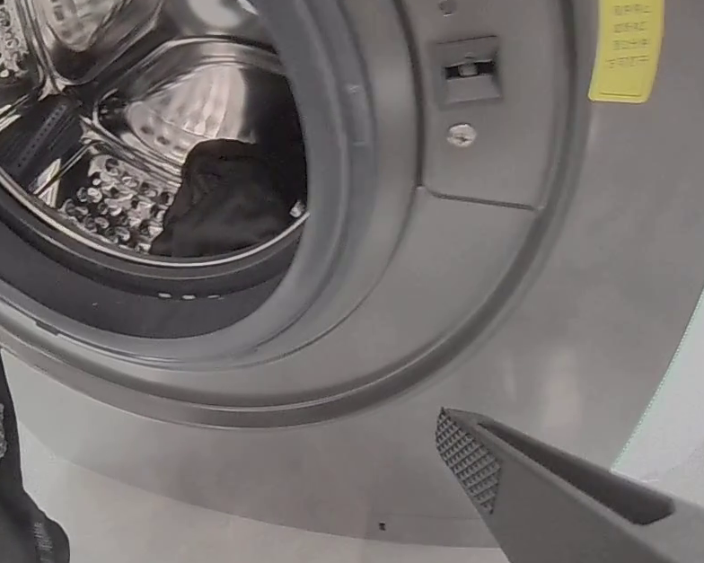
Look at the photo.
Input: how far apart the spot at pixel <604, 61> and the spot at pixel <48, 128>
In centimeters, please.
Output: It's about 50.7 cm.
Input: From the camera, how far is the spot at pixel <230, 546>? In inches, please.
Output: The spot at pixel <230, 546> sits about 18.9 in away.
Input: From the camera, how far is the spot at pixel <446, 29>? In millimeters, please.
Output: 127 mm.
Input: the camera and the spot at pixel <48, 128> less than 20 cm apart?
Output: No.
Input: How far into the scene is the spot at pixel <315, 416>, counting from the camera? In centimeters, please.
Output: Approximately 28.8 cm.
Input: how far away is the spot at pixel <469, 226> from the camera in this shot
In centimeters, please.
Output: The depth is 17.7 cm.
